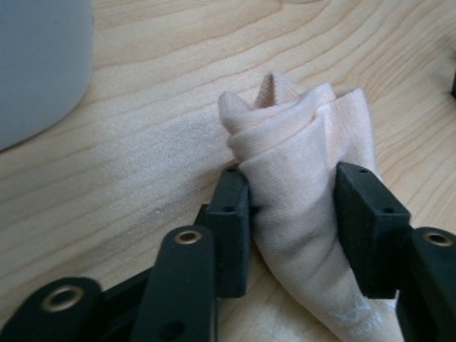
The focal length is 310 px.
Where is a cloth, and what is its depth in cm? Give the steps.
Location: (304, 130)
Edges: (290, 82), (323, 322)
Apparent size = sqrt((323 - 290)^2 + (322 - 82)^2) = 242 px
True size ≈ 7.4 cm
Depth = focal length * true size / apparent size = 310 * 7.4 / 242 = 9.5 cm
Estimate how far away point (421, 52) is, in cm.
21.0
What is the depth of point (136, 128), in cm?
11.0
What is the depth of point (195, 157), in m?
0.12
